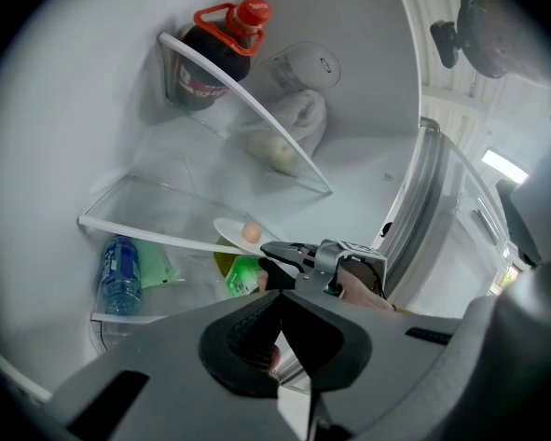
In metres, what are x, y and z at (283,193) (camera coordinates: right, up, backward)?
(0.026, 0.087, -0.443)

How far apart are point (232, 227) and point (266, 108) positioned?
1.139ft

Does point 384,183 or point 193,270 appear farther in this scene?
point 193,270

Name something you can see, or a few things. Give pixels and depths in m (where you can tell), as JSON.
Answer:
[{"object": "glass shelf", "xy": [153, 234]}, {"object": "red-capped dark soda bottle", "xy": [213, 54]}, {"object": "plate", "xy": [235, 232], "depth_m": 0.272}, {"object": "blue water bottle", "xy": [120, 273]}]

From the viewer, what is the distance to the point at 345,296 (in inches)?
5.72

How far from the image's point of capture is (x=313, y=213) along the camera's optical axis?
0.36 meters

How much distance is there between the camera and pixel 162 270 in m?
0.26

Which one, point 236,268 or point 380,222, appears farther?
point 236,268

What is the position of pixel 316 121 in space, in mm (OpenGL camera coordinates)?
(102, 253, -307)

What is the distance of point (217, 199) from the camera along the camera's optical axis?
1.486 feet

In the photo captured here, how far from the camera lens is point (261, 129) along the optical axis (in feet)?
1.09

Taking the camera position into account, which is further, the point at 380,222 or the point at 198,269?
the point at 198,269

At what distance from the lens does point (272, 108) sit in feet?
1.07

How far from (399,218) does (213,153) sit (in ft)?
1.66

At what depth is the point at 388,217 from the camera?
0.24 metres

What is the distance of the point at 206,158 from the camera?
1.237 ft

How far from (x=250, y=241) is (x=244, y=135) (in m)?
0.31

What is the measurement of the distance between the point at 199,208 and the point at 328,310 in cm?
45.9
